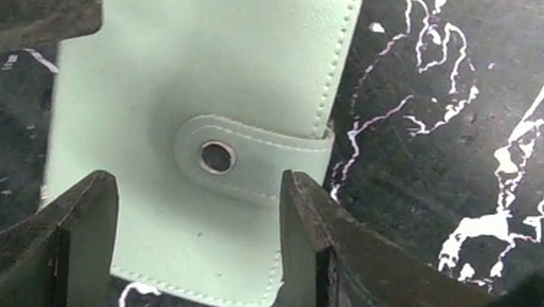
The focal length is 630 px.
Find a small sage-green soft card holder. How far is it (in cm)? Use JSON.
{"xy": [193, 94], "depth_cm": 16.8}
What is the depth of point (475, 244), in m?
0.182
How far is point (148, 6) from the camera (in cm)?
16.2
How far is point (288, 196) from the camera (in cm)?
12.8
